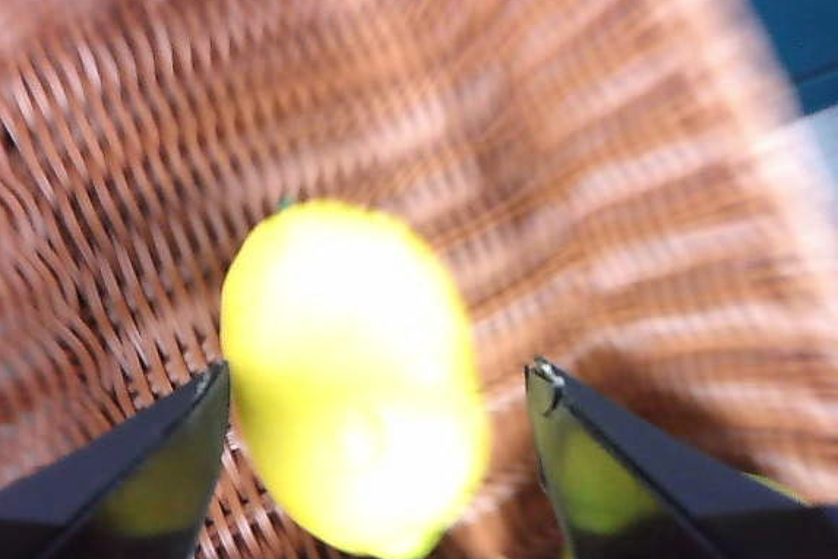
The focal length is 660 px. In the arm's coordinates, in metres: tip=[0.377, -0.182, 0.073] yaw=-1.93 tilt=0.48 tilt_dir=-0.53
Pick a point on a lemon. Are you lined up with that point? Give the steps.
Lemon: pixel (353, 370)
Spot straight below the gripper: (380, 382)
Error right in the picture ≈ -0.005 m
Error up in the picture ≈ 0.002 m
Picture right, in the arm's axes = (cos(yaw), sin(yaw)) = (cos(-1.93), sin(-1.93)) = (-0.352, -0.936)
Picture up, in the arm's axes = (-sin(yaw), cos(yaw)) = (0.936, -0.352)
Move = error right * picture right + error up * picture up = -0.005 * (-0.352, -0.936) + 0.002 * (0.936, -0.352) = (0.004, 0.004) m
Goal = tip + move = (0.377, -0.182) + (0.004, 0.004) = (0.381, -0.178) m
Distance to move = sqrt(0.004^2 + 0.004^2) = 0.006 m
Lined up (within 0.02 m)? 0.006 < 0.02, so yes
